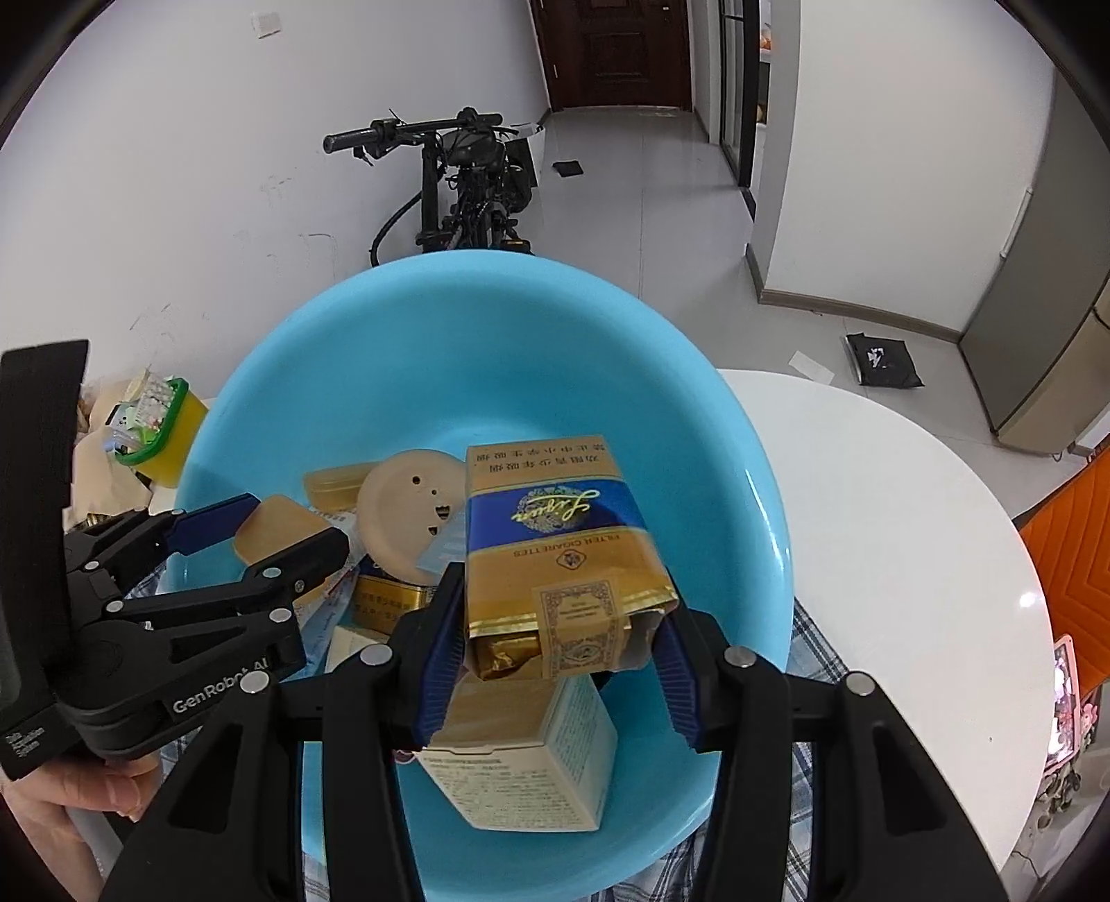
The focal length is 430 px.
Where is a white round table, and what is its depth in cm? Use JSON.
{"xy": [902, 519], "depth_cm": 24.7}
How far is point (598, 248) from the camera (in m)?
1.610
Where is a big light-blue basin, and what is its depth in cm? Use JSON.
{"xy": [487, 347], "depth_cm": 21.1}
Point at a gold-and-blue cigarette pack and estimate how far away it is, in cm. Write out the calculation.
Pixel: (555, 548)
Edge pixels: (466, 565), (656, 549)
Size in pixels = √((656 − 466)² + (565 − 549)²) = 191 px
Actual size ≈ 4.9 cm
Depth = focal length × actual size ÷ size in pixels = 430 × 4.9 ÷ 191 = 11.0 cm
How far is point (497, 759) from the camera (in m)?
0.121
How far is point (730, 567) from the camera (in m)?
0.136
